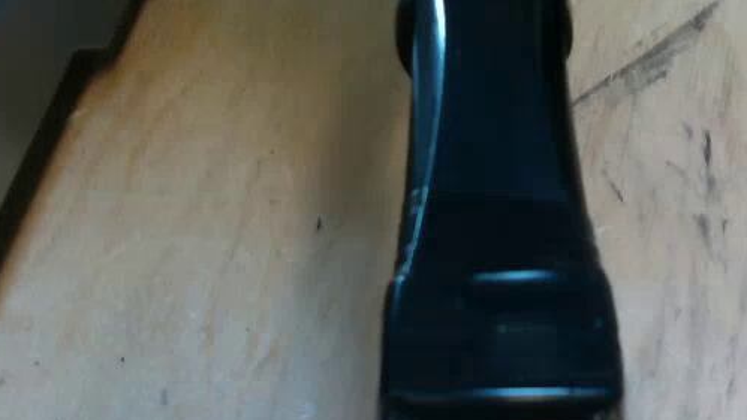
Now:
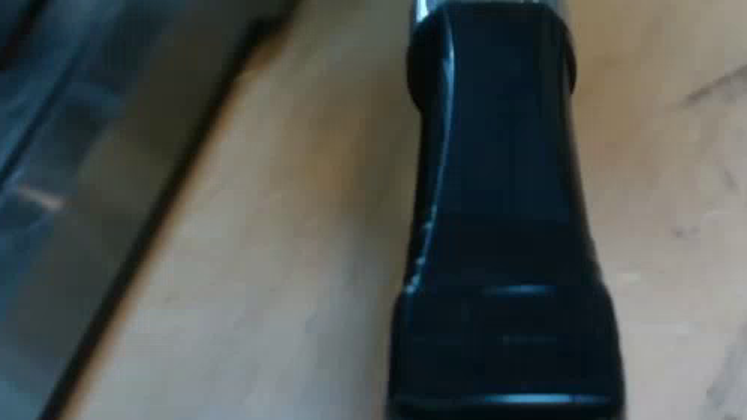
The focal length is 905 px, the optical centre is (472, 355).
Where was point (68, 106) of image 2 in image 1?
out of view
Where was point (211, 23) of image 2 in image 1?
[21, 65]
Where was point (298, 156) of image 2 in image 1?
[143, 200]
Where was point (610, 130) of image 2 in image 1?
hidden
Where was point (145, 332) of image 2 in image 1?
out of view
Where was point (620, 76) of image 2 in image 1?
hidden
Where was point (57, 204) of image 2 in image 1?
out of view
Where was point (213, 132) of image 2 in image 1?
[45, 180]
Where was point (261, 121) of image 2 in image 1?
[99, 164]
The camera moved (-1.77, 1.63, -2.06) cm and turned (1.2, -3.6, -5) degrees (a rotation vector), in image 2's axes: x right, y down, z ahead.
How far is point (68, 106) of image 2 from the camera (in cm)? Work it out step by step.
Match in image 1: out of view, so can't triangulate
Depth by eye ≈ 21.4 cm
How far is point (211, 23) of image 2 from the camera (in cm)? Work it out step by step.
Match in image 1: (21, 65)
Lens distortion: small
With the camera's turn undone = (21, 65) rotated by (-1.2, 3.6, 5) degrees = (118, 59)
Parallax in x = 118 - 211 = -93 px
Pixels from centre = 118 - 472 = -354 px
Depth = (focal length * move right - pixels from centre * move ahead) / parallax = (905 * (-1.77) - (-354) * (-2.06)) / (-93) = (-1601.85 - 729.24) / (-93) = -2331.09 / (-93) = 25.1 cm
